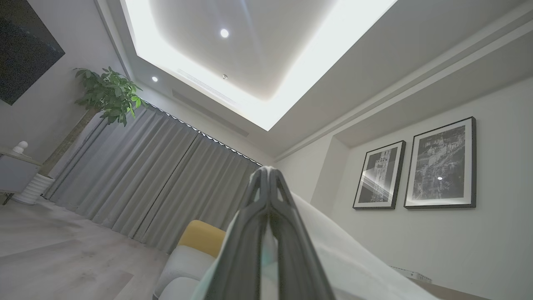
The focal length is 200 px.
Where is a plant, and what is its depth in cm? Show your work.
Position in the image: (111, 97)
Endpoints: (96, 109), (120, 74)
Span in pixels = √((120 − 96)² + (109 − 74)²) = 42 px
True span ≈ 57.9 cm
Depth = focal length × true span / span in pixels = 200 × 57.9 / 42 = 275.7 cm
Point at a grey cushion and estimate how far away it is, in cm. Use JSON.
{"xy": [189, 261], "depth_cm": 181.3}
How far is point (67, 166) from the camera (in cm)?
293.4
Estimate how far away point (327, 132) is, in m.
2.54
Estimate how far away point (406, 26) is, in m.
1.39
